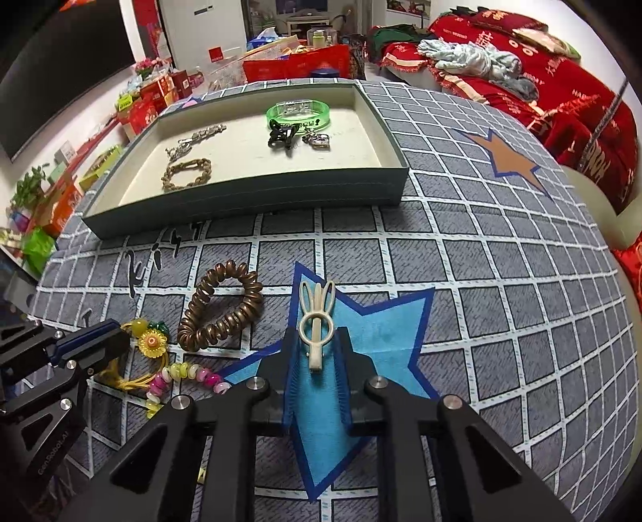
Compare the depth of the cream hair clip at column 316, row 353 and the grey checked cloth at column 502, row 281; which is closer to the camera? The cream hair clip.
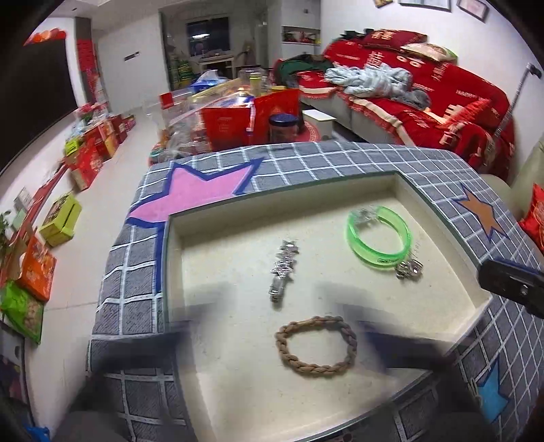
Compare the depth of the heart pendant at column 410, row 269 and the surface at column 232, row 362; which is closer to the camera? The surface at column 232, row 362.
